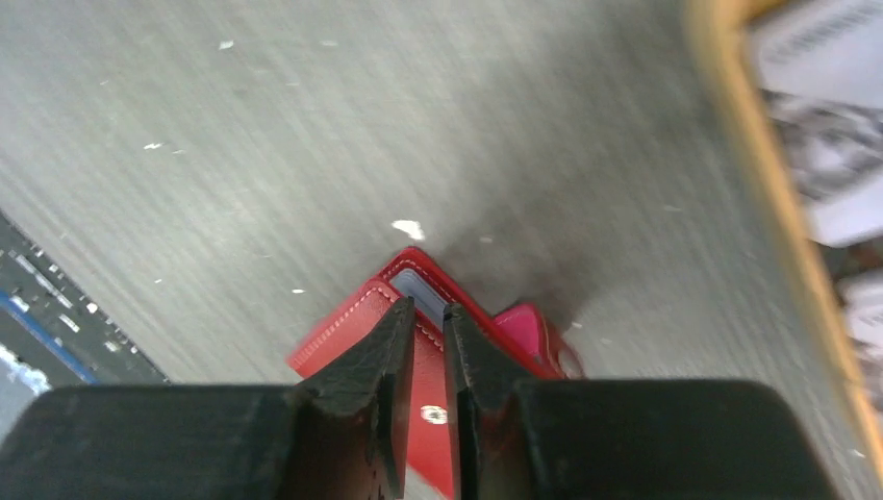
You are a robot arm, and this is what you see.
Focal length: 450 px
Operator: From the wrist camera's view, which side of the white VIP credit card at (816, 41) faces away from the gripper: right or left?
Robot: right
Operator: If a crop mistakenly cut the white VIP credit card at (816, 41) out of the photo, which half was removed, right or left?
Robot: right
